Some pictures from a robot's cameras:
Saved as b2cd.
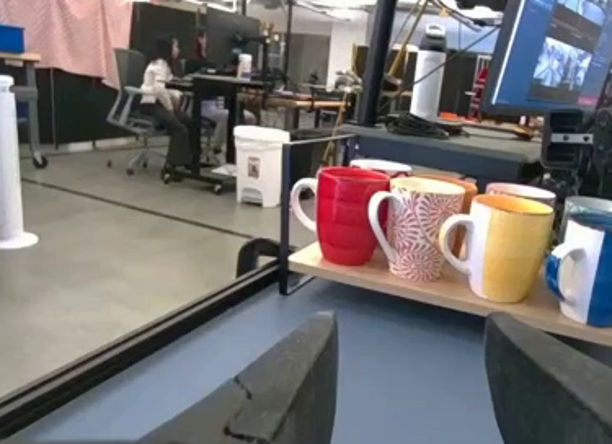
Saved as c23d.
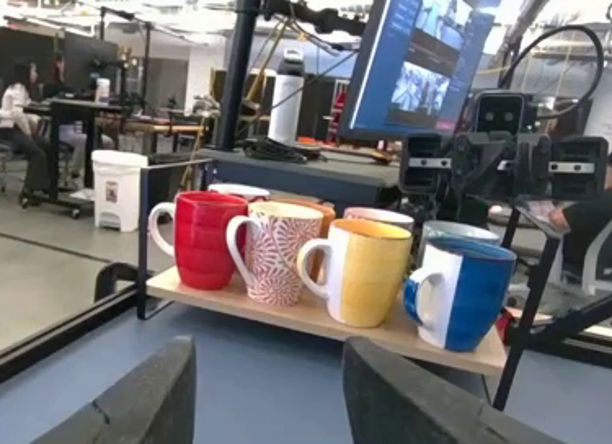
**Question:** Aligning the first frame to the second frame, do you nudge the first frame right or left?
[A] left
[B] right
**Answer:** A

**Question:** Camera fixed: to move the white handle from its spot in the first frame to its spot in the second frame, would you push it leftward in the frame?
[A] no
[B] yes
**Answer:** B

